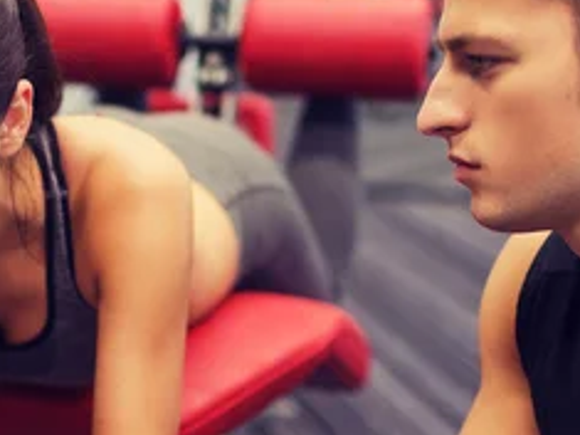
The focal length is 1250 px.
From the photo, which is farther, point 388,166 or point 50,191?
point 388,166

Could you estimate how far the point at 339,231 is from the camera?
2.40 metres

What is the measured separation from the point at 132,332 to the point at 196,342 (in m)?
0.44

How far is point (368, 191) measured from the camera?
6041 millimetres

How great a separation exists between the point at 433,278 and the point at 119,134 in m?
3.23

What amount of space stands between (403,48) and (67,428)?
913mm

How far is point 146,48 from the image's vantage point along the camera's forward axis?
2.17 metres

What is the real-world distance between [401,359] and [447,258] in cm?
127

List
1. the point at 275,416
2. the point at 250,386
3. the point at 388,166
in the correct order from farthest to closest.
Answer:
the point at 388,166
the point at 275,416
the point at 250,386

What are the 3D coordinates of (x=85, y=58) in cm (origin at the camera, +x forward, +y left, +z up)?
(218, 36, 28)

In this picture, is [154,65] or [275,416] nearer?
[154,65]

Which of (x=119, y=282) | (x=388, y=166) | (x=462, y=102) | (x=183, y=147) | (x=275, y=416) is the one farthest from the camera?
(x=388, y=166)

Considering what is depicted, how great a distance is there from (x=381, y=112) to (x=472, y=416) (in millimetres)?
7147

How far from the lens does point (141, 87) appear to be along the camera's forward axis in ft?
7.41

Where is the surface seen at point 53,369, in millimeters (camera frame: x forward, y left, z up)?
(1435, 276, -177)

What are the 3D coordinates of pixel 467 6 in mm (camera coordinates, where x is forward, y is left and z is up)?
(969, -132, 158)

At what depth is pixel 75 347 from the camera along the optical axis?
4.57 ft

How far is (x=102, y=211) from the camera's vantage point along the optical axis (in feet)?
4.12

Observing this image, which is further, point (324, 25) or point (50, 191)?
point (324, 25)

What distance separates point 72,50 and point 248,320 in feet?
2.27

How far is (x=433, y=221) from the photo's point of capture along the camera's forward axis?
5475 millimetres

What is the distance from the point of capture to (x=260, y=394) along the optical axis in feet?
5.07

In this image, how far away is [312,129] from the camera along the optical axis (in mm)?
2317
